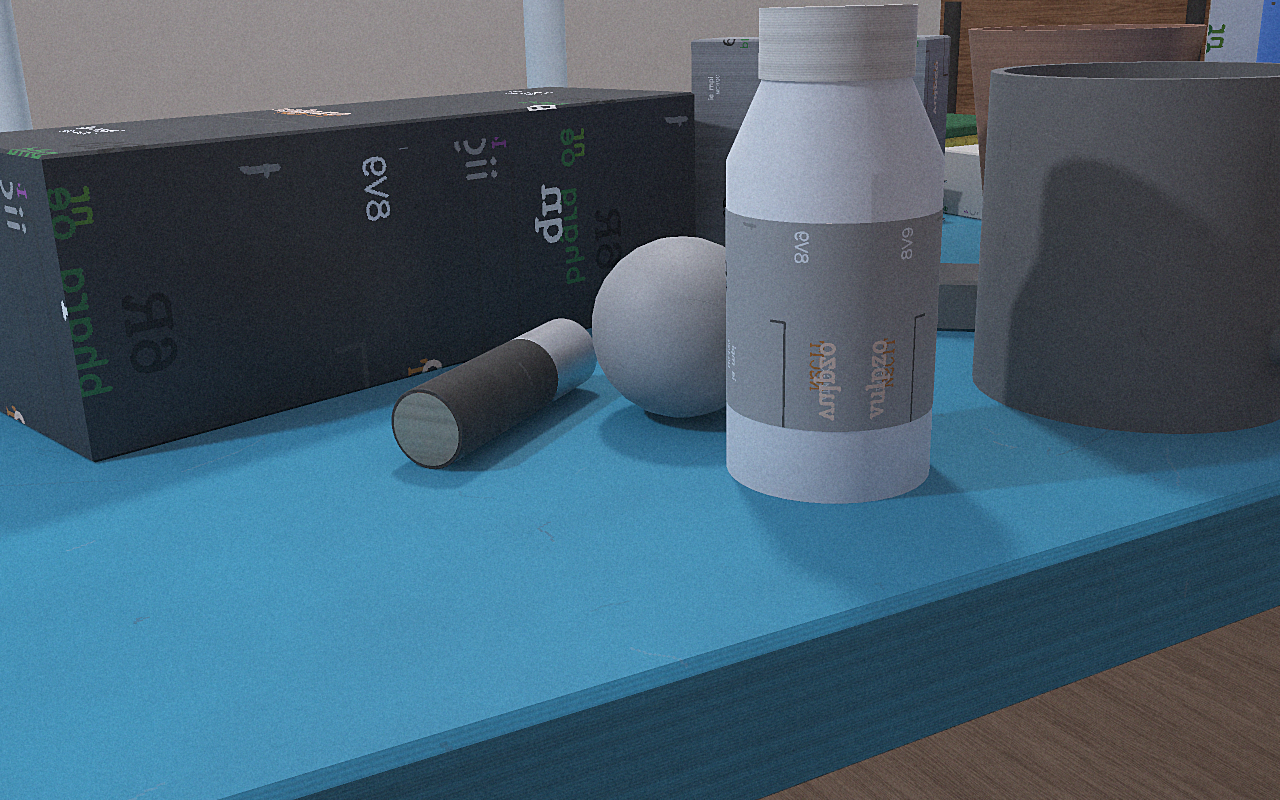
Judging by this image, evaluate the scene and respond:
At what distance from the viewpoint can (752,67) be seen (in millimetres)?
398

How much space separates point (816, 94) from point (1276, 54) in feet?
0.568

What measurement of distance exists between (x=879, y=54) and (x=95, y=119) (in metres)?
3.674

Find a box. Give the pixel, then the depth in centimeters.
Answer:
(312, 249), 30.3 centimeters

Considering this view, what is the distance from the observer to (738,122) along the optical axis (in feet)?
1.331

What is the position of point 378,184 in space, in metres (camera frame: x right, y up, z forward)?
(-0.067, 0.055, 0.313)

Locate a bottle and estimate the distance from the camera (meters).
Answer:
(833,260), 0.227 meters

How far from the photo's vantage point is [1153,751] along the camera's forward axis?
1.400 metres

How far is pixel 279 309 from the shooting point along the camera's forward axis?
0.299 meters

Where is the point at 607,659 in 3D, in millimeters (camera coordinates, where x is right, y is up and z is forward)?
(-5, -39, 186)

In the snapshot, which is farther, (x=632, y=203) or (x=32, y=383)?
(x=632, y=203)

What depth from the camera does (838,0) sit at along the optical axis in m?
4.462

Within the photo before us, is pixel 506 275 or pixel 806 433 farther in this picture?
pixel 506 275

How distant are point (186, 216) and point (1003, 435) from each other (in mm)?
192

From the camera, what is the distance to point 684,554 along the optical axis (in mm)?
221

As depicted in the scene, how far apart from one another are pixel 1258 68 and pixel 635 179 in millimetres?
173

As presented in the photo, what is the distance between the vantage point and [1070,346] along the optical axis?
0.916ft

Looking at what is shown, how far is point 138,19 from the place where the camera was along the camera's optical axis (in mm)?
3442

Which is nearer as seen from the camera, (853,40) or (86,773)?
(86,773)
